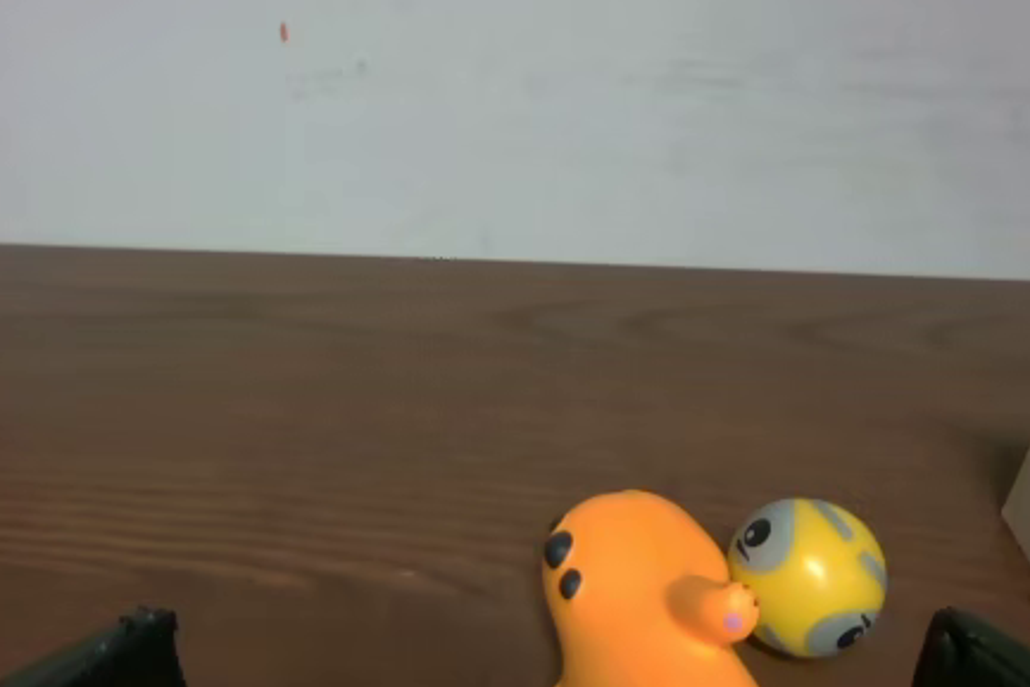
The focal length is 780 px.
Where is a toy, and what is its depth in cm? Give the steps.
Pixel: (805, 550)
Endpoints: (780, 502), (841, 646)
Span in the image = sqrt((841 - 780)^2 + (646 - 502)^2) = 156 px
Real span: about 5.6 cm
Depth = focal length * real span / span in the image = 780 * 5.6 / 156 = 28.0 cm
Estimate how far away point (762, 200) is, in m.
0.58
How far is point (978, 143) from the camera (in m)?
0.56
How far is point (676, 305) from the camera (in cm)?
55.2
